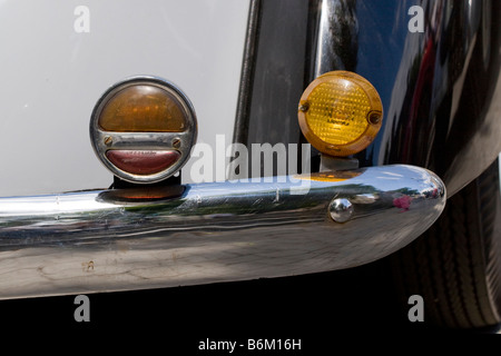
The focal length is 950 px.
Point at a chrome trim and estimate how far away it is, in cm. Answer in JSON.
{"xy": [145, 137], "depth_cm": 75.1}
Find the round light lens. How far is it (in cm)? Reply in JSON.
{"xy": [144, 129], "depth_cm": 75.1}
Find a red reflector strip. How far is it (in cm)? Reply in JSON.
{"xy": [143, 160], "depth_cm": 75.5}
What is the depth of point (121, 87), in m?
0.75
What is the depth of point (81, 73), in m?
0.90
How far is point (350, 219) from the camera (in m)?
0.79
